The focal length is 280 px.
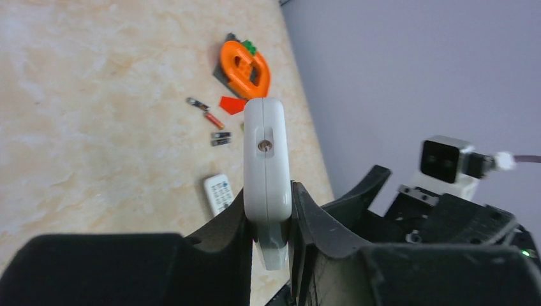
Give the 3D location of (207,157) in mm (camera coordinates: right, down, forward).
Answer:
(-117, 8, 478)

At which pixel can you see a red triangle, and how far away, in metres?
(233,104), 0.544 metres

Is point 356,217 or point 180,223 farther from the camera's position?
point 180,223

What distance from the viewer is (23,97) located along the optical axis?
29.2cm

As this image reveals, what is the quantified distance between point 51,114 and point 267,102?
320 millimetres

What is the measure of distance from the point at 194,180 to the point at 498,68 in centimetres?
70.3

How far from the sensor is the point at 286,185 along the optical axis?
0.099 metres

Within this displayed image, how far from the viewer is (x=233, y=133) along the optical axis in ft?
1.780

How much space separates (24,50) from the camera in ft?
0.988

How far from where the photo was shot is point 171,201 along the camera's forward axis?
15.96 inches

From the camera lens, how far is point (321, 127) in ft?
2.890

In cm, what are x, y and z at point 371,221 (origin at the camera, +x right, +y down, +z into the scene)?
(10.1, 7.2, 28.8)

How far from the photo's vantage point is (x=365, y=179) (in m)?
0.310

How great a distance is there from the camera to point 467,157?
0.270 metres

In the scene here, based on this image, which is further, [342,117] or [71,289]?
[342,117]

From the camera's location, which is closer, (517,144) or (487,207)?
(487,207)

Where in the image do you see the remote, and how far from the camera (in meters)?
(266, 153), 0.102 meters

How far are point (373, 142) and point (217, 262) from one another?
81.6 centimetres

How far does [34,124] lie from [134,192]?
5.17 inches
